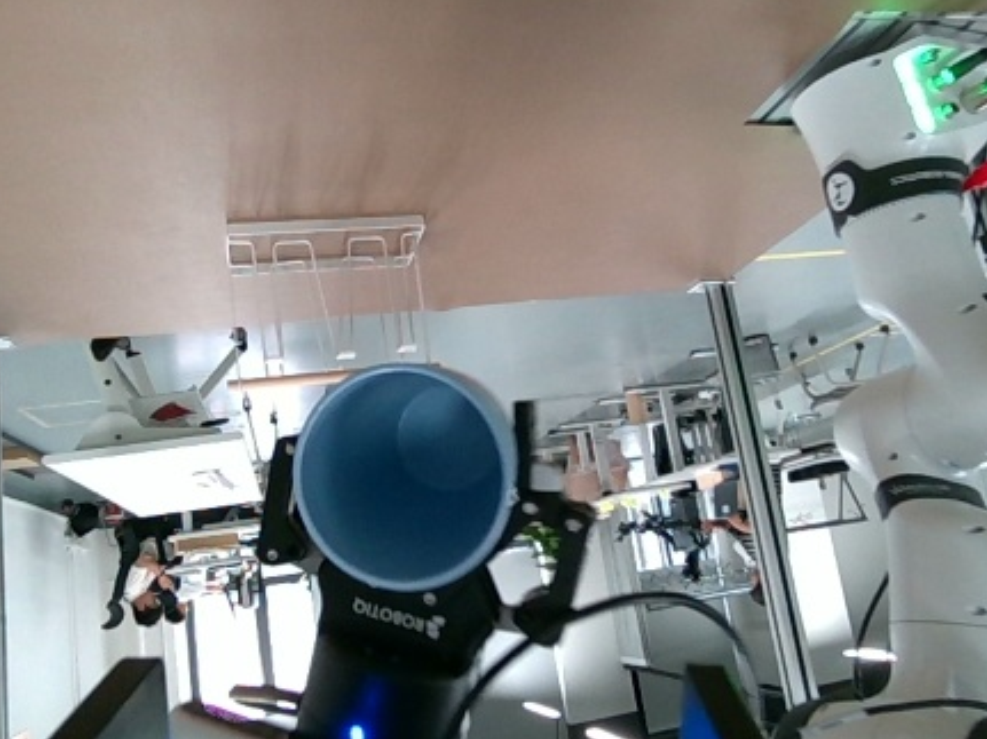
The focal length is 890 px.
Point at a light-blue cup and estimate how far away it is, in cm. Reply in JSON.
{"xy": [406, 451], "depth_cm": 34.4}
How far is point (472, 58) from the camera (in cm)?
73.7
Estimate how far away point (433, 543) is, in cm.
32.0
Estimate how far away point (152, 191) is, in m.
0.88
